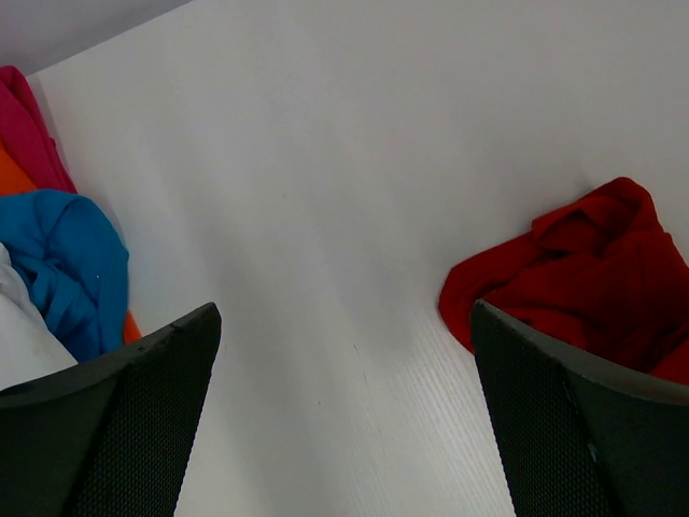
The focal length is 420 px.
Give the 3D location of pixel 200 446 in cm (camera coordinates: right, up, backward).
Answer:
(-13.0, -16.3, -36.8)

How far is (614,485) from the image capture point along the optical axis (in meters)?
0.071

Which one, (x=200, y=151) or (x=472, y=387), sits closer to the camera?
(x=472, y=387)

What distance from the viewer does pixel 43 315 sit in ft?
1.059

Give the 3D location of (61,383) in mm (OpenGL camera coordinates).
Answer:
(-55, -24, -80)

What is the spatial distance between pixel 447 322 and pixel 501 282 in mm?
58

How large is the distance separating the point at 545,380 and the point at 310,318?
292mm

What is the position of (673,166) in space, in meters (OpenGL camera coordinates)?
(0.287, 0.084, -0.367)

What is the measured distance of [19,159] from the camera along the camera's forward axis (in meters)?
0.375

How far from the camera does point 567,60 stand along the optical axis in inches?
15.18

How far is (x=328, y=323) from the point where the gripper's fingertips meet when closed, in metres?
0.228

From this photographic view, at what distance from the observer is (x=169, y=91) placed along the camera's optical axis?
0.410 m

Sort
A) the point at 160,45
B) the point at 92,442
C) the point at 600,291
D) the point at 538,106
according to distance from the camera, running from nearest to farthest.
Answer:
the point at 92,442 → the point at 600,291 → the point at 538,106 → the point at 160,45

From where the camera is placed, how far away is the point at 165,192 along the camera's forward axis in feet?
1.305

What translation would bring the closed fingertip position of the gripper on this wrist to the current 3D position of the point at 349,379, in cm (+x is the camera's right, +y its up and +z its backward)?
(0.3, -8.5, -21.7)

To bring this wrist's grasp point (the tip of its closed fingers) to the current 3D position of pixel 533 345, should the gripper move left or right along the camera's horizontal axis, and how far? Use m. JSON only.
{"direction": "right", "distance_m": 0.047}

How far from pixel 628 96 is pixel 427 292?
0.837 ft

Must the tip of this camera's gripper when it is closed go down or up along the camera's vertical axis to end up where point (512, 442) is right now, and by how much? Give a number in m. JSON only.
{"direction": "down", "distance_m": 0.031}

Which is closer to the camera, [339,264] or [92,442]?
[92,442]

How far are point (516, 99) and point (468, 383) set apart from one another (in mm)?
260

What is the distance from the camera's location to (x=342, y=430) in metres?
0.362

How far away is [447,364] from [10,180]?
417 mm

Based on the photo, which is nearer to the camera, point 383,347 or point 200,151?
point 383,347

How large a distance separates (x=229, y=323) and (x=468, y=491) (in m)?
0.250

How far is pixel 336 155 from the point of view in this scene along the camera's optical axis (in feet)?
1.283

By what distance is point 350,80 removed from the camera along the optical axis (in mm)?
399

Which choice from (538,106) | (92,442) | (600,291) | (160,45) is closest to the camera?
(92,442)
